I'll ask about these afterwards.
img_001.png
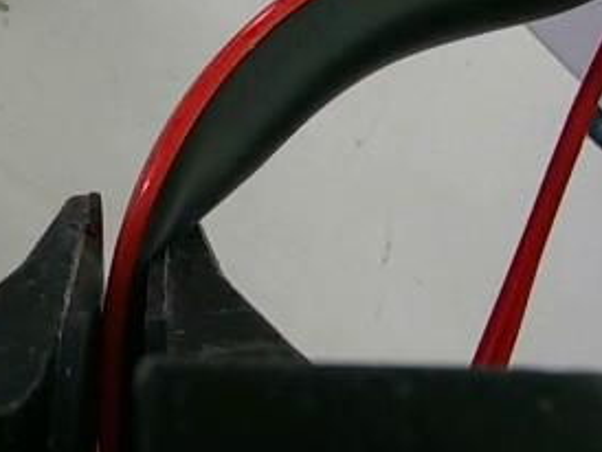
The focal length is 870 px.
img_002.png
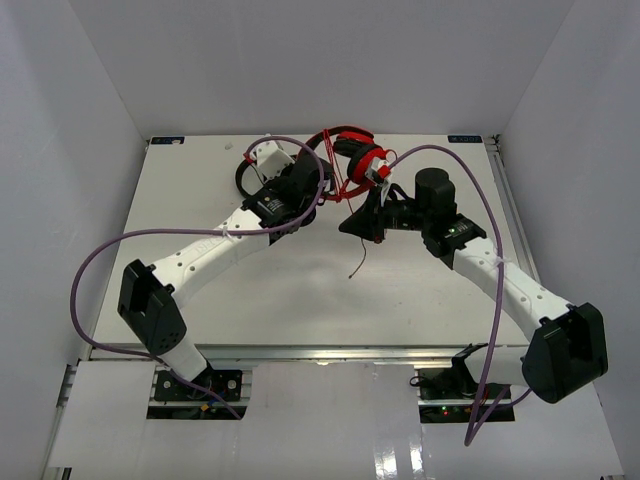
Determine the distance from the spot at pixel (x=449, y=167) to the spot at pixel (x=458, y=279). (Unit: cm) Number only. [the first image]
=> 7.4
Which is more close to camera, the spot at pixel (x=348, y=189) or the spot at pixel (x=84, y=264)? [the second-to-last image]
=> spot at pixel (x=84, y=264)
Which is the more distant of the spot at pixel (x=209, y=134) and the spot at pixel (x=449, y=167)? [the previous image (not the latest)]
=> spot at pixel (x=449, y=167)
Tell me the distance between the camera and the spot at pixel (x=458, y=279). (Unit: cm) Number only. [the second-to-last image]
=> 59.6
